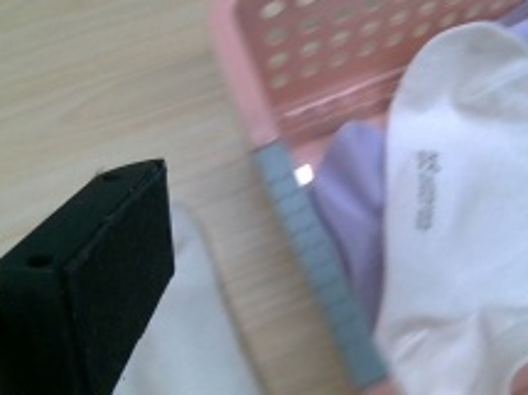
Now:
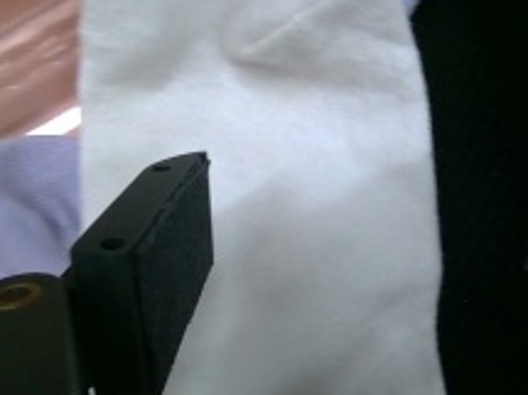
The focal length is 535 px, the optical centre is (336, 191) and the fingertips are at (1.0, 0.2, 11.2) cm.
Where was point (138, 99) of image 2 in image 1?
[413, 117]
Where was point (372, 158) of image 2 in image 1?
[522, 153]
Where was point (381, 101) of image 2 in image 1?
out of view
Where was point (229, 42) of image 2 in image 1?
[459, 95]
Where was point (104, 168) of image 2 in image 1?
[397, 146]
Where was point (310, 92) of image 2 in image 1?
[494, 121]
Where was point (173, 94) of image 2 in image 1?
[427, 117]
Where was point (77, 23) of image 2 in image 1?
[400, 78]
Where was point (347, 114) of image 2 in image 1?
[511, 132]
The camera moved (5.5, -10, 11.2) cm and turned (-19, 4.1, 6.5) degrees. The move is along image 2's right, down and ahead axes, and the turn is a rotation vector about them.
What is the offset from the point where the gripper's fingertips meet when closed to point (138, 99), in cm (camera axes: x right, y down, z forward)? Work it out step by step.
In image 1: (413, 117)
Lens distortion: small
Without the rotation = (413, 117) rotated by (19, -4.1, -6.5) degrees = (360, -86)
Parallax in x = 360 − 138 = 222 px
Pixels from centre = 360 − 336 = 24 px
Depth = (focal length × move right − pixels from centre × move ahead) / parallax = (535 × 5.5 − 24 × 11.2) / 222 = (2942.5 − 268.8) / 222 = 2673.7 / 222 = 12.0 cm
Right of the camera = (x − centre x) × depth / focal length = (138 − 336) × 12.0 / 535 = -4.4 cm
Down from the camera = (y − centre y) × depth / focal length = (99 − 191) × 12.0 / 535 = -2.1 cm
From the fingertips = (right, down, depth) − fingertips = (-4.4, -2.1, 12.0) − (1.0, 0.2, 11.2) = (-5.4, -2.3, 0.8) cm
Between the fingers? no
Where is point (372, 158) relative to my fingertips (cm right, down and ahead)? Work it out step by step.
In image 1: (522, 153)
Lens distortion: small
Without the rotation = (522, 153) rotated by (19, -4.1, -6.5) degrees = (478, -54)
Parallax in y = -54 − 158 = -212 px
Pixels from centre = -54 − 191 = -245 px
Depth = (focal length × move down − pixels from centre × move ahead) / parallax = (535 × (-10) − (-245) × 11.2) / (-212) = (-5350 − (-2744)) / (-212) = -2606 / (-212) = 12.3 cm
Right of the camera = (x − centre x) × depth / focal length = (372 − 336) × 12.3 / 535 = 0.8 cm
Down from the camera = (y − centre y) × depth / focal length = (158 − 191) × 12.3 / 535 = -0.8 cm
From the fingertips = (right, down, depth) − fingertips = (0.8, -0.8, 12.3) − (1.0, 0.2, 11.2) = (-0.2, -1.0, 1.1) cm
Between the fingers? maybe
